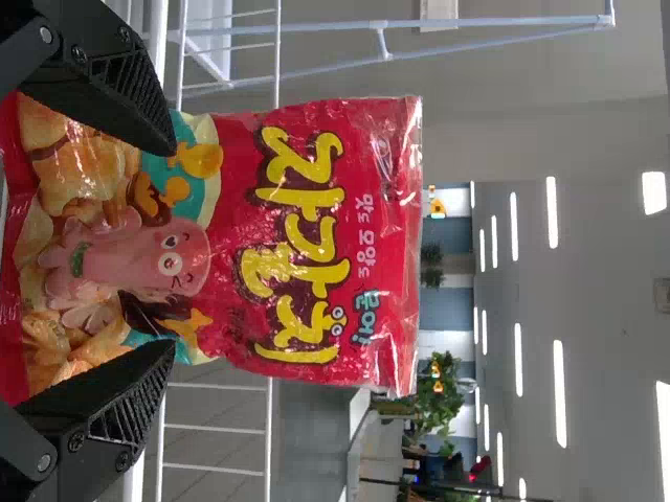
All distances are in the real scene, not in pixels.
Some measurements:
point-to-point distance the point at [87, 145]–the point at [415, 406]: 8.343 m.
the point at [529, 135] z-depth: 1.413 m.
the point at [482, 33] ↔ the point at [104, 324] distance: 1.405 m.
viewer distance to the point at [104, 324]: 0.208 m.
real distance the point at [529, 135] to the point at [319, 293]: 1.446 m.
the point at [291, 232] depth estimate: 0.200 m.
the point at [87, 145] or the point at [415, 406] farther away: The point at [415, 406].
